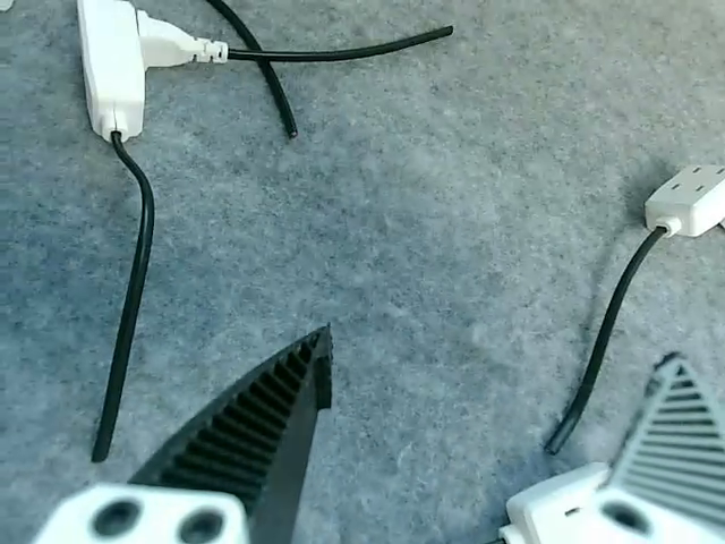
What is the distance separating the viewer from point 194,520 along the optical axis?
0.074 meters

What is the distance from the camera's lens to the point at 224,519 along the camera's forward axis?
74mm

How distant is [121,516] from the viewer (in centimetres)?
7.4

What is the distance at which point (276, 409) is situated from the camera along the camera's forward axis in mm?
104

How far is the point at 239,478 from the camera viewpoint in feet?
0.283

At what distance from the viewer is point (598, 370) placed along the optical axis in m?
0.198

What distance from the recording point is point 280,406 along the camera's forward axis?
104 millimetres

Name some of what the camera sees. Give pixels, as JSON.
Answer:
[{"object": "grey worktop", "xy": [453, 204]}]

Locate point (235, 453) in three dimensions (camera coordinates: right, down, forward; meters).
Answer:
(-0.020, 0.033, 0.090)

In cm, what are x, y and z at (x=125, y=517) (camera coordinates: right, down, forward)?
(-3.2, 3.6, 7.4)

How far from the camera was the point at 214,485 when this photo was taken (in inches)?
3.31
